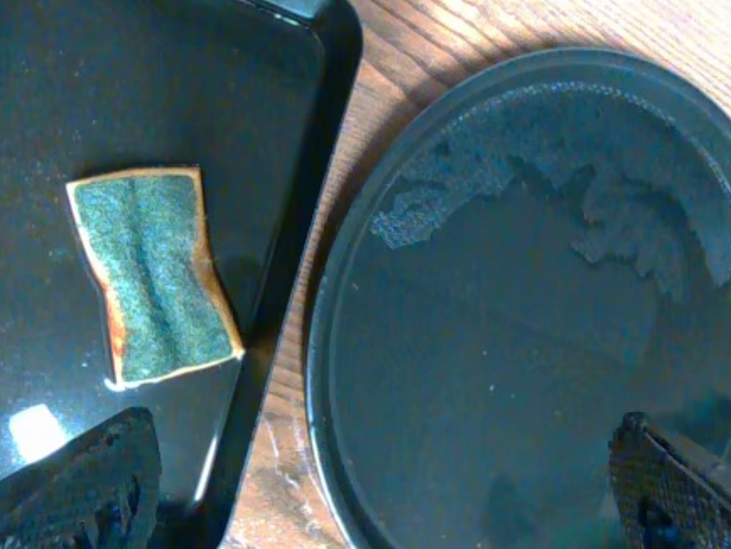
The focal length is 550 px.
Prompt: To close the horizontal gap between the green sponge at (139, 205) and the gripper by moving only the gripper, should it be shifted right or left?
Response: left

Prompt: Would the centre of the photo get closer to the small rectangular black tray at (95, 58) if the small rectangular black tray at (95, 58) were nudged slightly leftward?
Response: no

